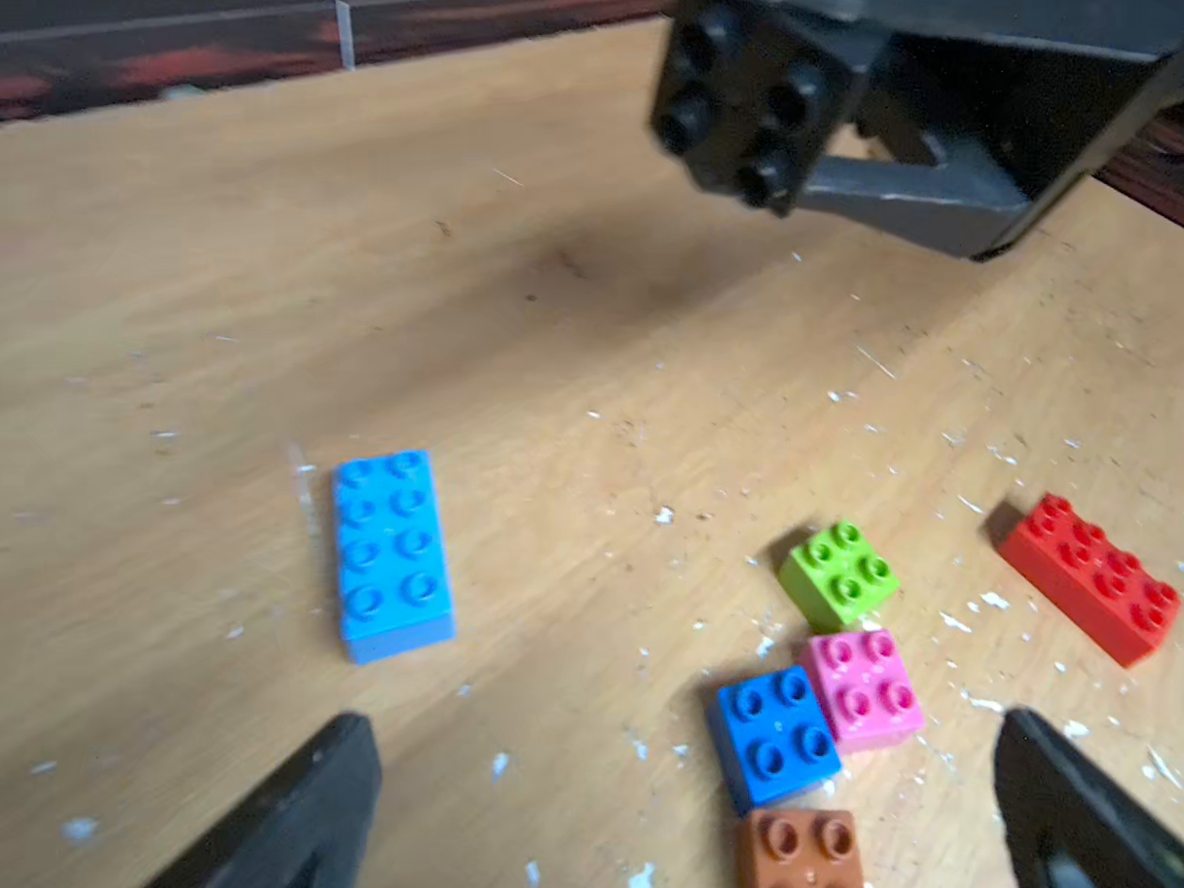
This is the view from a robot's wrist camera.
As a diptych made by cutting this image in two, which panel omits the orange square brick at pixel [800, 864], left or right? Return JSON. Answer: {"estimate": "left"}
If the orange square brick at pixel [800, 864] were pulled directly toward the small red lego brick at pixel [1126, 609], would it move to the right or left in the image? Return JSON. Answer: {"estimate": "right"}
Trimming the image upward from its lower edge, which of the small red lego brick at pixel [1126, 609] or the orange square brick at pixel [800, 864] is the first to be trimmed off? Return JSON. Answer: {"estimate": "the orange square brick"}
